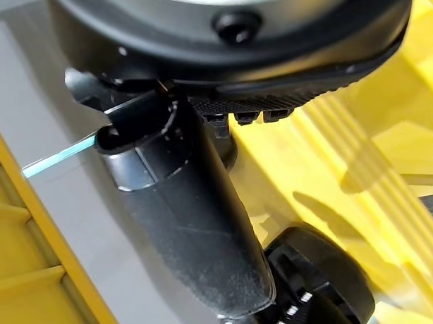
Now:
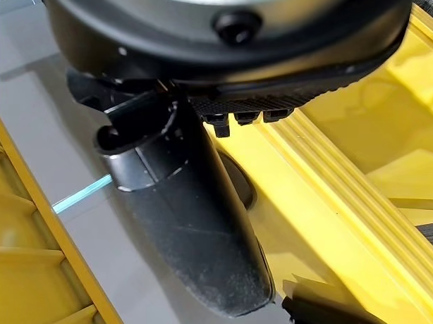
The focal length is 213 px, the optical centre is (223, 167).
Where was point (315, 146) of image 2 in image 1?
hidden
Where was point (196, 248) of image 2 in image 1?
on the gripper
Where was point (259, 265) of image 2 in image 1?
on the gripper
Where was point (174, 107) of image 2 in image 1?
on the gripper
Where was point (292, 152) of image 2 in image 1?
hidden
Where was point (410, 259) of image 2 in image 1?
[384, 202]
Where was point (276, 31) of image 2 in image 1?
on the gripper
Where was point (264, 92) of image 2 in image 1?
on the gripper
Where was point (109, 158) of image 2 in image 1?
on the gripper
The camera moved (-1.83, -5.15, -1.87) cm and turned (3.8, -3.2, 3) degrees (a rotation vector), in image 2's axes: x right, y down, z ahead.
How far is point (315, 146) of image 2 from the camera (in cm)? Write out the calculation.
Match in image 1: hidden, so can't triangulate
Depth by eye ≈ 24.0 cm
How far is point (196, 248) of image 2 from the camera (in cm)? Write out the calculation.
Match in image 1: it moves with the camera, so can't triangulate
Depth by eye ≈ 7.3 cm
